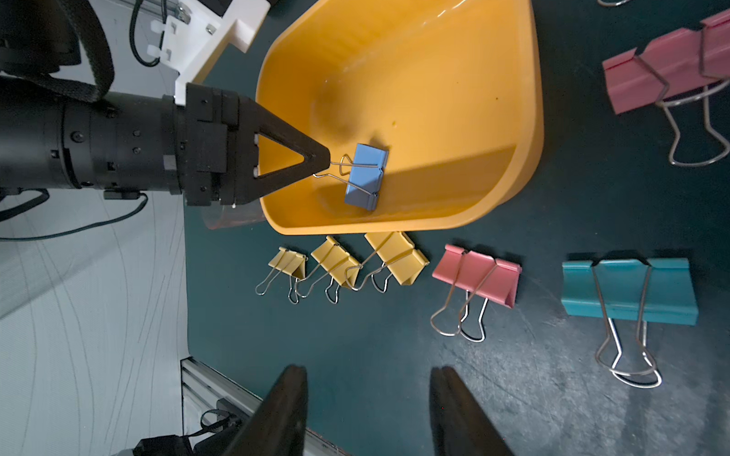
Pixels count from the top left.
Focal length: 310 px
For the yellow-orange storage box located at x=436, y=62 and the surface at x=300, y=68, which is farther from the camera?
surface at x=300, y=68
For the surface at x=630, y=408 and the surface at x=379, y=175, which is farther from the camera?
surface at x=379, y=175
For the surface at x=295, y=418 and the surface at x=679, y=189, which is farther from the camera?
surface at x=679, y=189
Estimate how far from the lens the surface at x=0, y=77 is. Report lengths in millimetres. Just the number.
151
